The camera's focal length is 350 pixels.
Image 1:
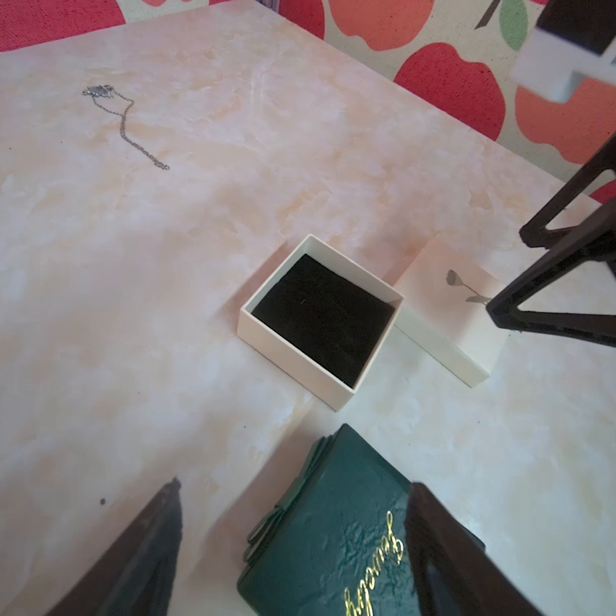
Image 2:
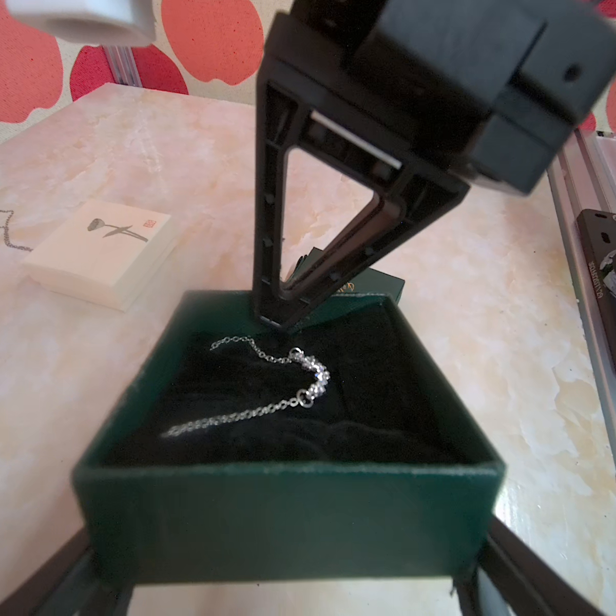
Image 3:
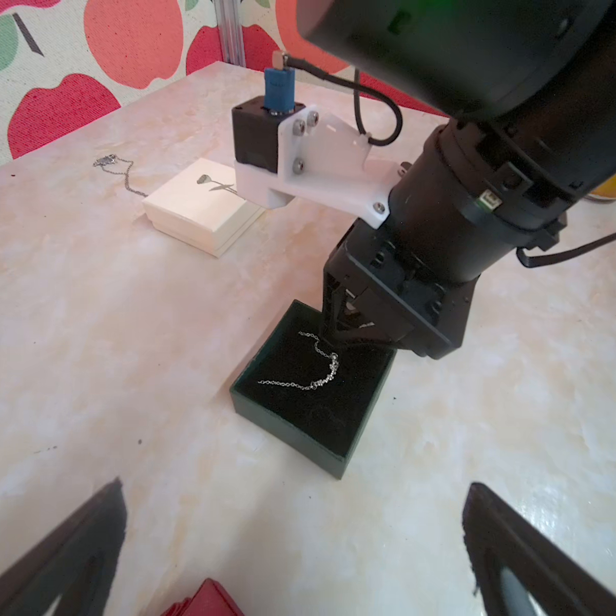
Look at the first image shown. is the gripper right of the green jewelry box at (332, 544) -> no
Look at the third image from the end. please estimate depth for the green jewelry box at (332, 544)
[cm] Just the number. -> 15.4
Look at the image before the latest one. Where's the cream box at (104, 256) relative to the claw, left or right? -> left
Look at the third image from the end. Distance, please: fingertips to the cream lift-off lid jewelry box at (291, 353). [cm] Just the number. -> 12.1
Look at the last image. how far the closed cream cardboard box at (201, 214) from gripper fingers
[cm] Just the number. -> 26.9
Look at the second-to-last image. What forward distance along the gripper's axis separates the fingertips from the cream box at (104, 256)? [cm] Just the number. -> 20.6
